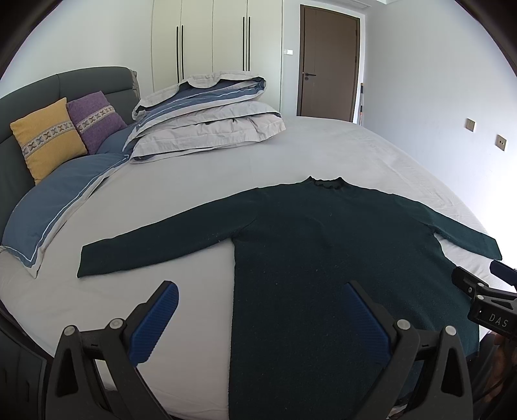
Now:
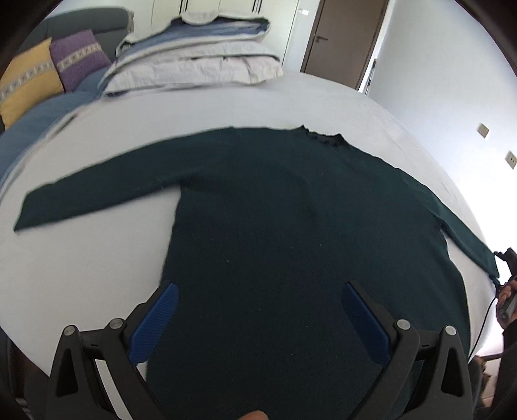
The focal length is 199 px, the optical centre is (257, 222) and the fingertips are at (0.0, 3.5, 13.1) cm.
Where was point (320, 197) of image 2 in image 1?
[331, 232]
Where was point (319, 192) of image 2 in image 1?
[330, 228]
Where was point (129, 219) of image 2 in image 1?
[198, 266]
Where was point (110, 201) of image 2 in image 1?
[177, 253]
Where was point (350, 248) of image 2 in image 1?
[357, 264]
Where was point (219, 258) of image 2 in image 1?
[271, 283]
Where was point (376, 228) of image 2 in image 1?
[376, 246]
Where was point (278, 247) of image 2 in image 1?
[307, 271]
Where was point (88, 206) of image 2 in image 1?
[157, 258]
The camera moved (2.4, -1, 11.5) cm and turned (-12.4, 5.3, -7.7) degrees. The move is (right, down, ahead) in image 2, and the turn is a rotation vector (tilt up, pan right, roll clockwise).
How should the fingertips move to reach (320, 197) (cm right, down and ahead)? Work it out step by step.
In image 1: (331, 232)
Lens distortion: small
With the camera's turn undone = (331, 232) rotated by (12.4, -5.3, 7.7) degrees = (312, 198)
Parallax in x = 312 - 320 = -8 px, too small to triangulate
Depth: about 28.1 cm
Right of the camera: about 9.2 cm
Down from the camera: about -3.8 cm
Offset = (right, down, depth) - fingertips = (9.2, -3.8, 28.1) - (0.0, 3.5, 13.1) = (9.2, -7.3, 15.0) cm
Would the fingertips close on that exact spot? no
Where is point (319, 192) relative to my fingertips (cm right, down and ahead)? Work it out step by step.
In image 1: (330, 228)
Lens distortion: small
With the camera's turn undone = (330, 228) rotated by (12.4, -5.3, 7.7) degrees = (312, 193)
Parallax in x = 312 - 319 = -7 px, too small to triangulate
Depth: about 28.8 cm
Right of the camera: about 9.3 cm
Down from the camera: about -4.7 cm
Offset = (right, down, depth) - fingertips = (9.3, -4.7, 28.8) - (0.0, 3.5, 13.1) = (9.3, -8.2, 15.7) cm
Would the fingertips close on that exact spot? no
